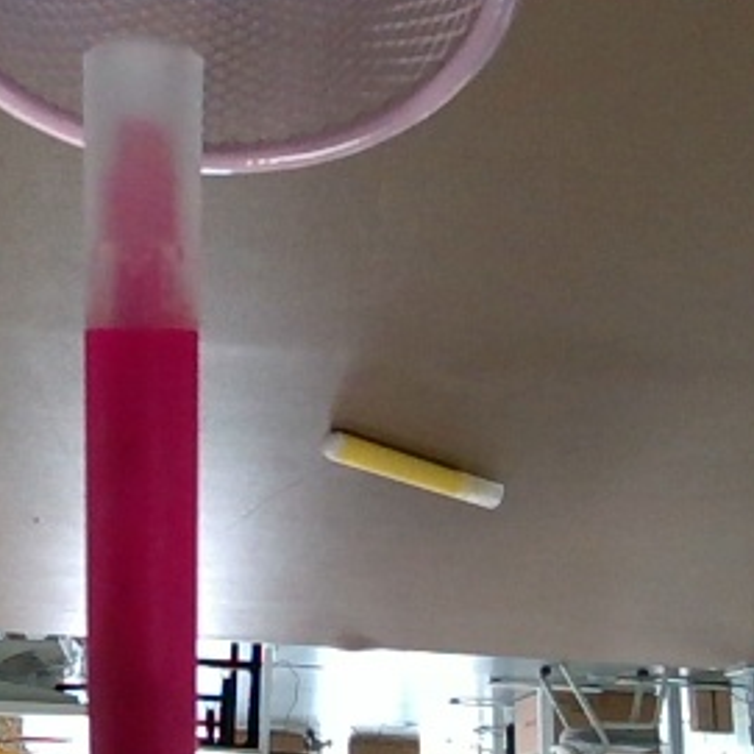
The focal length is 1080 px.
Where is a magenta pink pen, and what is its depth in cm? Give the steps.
Position in the image: (137, 663)
Edges: (90, 528), (196, 528)
Size in pixels = 196 - 90 = 106 px
Physical size ~ 1.3 cm
Depth = focal length * physical size / size in pixels = 1080 * 1.3 / 106 = 13.2 cm
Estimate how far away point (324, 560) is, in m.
0.86
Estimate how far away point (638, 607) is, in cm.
97.2
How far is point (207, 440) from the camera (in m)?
0.61
